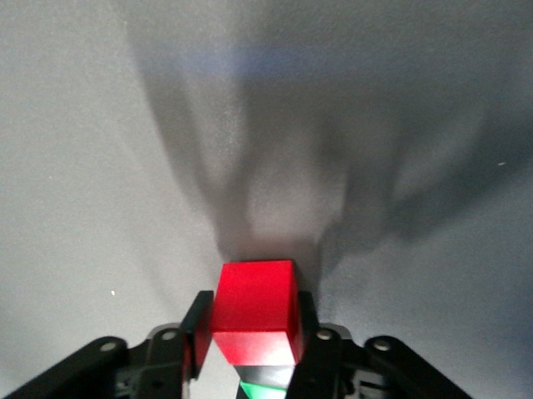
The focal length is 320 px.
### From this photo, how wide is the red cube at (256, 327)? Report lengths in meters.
Around 0.037 m.

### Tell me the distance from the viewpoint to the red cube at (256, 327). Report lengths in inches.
Around 4.9 in.

